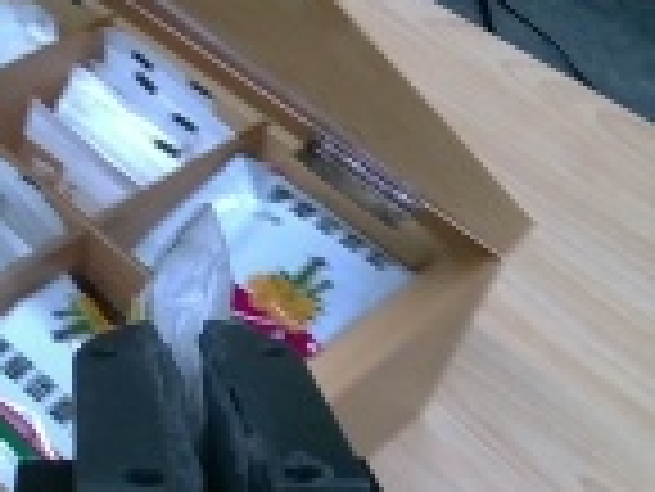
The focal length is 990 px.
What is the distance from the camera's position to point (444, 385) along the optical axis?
34.6 cm

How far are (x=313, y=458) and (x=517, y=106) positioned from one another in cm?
40.2

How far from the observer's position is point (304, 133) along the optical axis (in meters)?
0.301

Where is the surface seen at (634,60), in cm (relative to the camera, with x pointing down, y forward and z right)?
(-29.3, 176.5, 47.6)

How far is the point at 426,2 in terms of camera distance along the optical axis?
1.669 feet

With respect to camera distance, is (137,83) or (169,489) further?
(137,83)

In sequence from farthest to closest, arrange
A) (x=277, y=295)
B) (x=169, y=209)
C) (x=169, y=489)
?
(x=169, y=209) > (x=277, y=295) > (x=169, y=489)

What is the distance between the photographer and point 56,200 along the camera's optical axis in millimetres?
262

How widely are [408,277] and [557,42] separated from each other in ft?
5.108

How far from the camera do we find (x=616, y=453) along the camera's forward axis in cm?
34.3

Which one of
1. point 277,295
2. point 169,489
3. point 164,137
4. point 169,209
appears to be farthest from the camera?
point 164,137

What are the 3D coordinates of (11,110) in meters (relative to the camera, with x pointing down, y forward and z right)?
(-0.044, 0.303, -0.099)

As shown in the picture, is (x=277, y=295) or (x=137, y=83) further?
(x=137, y=83)

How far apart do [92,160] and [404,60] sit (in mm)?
221

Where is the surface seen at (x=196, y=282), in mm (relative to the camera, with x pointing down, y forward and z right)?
(5, 134, -18)

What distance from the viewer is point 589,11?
184.8cm

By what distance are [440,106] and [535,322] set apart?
12.0cm

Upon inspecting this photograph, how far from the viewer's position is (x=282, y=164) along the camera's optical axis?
0.303m

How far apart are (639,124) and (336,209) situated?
0.223m

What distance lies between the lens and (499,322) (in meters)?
0.372

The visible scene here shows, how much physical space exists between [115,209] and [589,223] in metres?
0.219

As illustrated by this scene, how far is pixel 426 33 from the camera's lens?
0.491 metres
